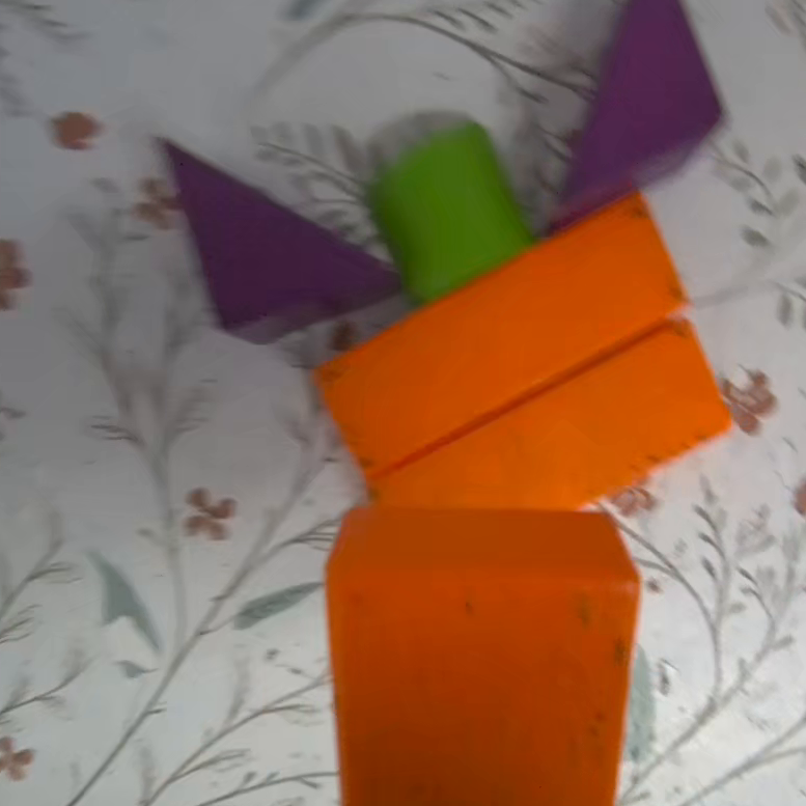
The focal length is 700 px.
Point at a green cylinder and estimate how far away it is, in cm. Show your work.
Position in the image: (439, 196)
Edges: (384, 239), (507, 183)
Span in pixels = √((507 − 384)² + (239 − 183)²) = 135 px
Actual span ≈ 3.1 cm
Depth = focal length × actual span / span in pixels = 700 × 3.1 / 135 = 16.1 cm
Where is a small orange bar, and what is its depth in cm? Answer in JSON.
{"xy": [577, 443], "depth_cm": 16.5}
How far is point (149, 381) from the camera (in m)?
0.179
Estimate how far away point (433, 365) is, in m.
0.165
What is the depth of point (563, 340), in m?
0.163
